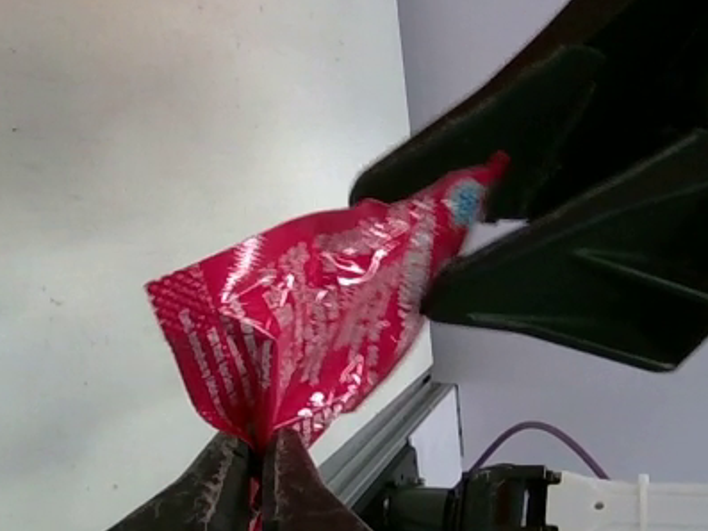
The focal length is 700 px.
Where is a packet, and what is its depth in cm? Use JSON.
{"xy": [288, 325], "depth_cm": 13.1}
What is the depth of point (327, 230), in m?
0.14
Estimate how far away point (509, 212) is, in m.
0.21
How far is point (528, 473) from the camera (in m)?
0.53
